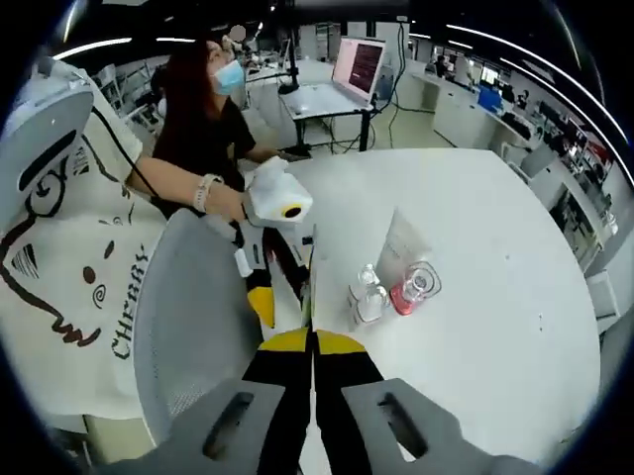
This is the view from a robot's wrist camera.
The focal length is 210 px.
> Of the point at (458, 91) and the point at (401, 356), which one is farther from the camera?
The point at (458, 91).
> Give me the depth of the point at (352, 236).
About 16.5 in.
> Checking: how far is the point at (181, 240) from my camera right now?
About 10.1 in.
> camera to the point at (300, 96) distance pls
About 25.1 in.
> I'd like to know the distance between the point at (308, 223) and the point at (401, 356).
About 12.5 in.
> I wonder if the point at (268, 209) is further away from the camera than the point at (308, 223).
Nope.
